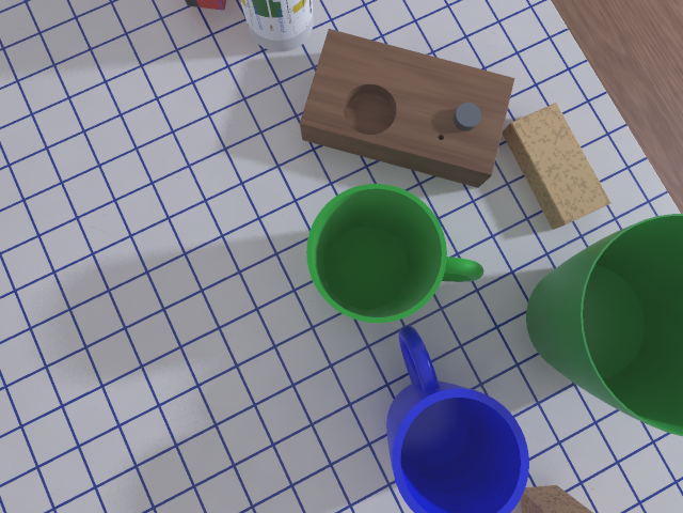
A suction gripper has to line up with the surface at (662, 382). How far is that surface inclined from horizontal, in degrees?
80 degrees.
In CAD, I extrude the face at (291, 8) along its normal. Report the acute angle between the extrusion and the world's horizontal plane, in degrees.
0 degrees.
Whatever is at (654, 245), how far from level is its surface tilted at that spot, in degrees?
81 degrees.
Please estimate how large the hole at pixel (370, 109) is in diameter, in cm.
3.8 centimeters.
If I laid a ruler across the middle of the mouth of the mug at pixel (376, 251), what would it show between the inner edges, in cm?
7.4 centimeters.
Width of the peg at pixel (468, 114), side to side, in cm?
1.8 centimeters.
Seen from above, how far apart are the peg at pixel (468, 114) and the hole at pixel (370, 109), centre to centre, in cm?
6.9 centimeters.
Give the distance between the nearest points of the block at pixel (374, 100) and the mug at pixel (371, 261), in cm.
4.6 centimeters.
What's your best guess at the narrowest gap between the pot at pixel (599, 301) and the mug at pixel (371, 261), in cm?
4.2 centimeters.
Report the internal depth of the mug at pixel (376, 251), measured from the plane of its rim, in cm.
7.9 centimeters.
